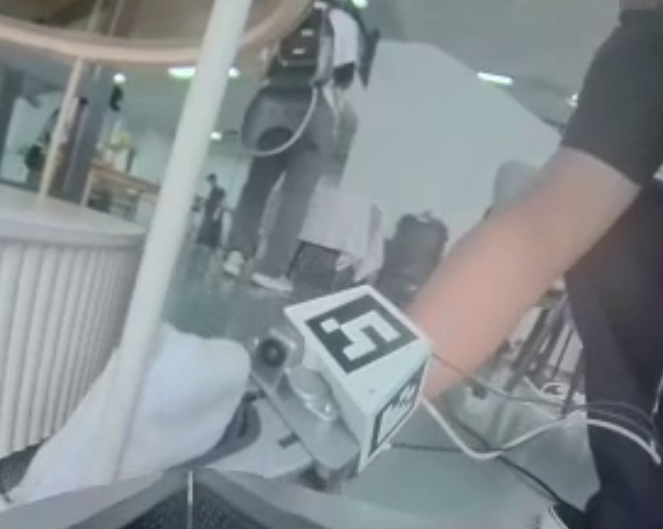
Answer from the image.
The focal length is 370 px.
Query: Find the difference in distance from the camera, the spot at pixel (x=49, y=35) versus the cloth at (x=152, y=410).
Result: 304 millimeters
Query: Quick one: depth of the spot at pixel (x=244, y=425)?
Result: 194 millimeters
Query: depth from camera for the spot at pixel (x=218, y=40)
Result: 101 millimeters
Query: depth from camera for the spot at pixel (x=381, y=410)
Result: 198 millimeters
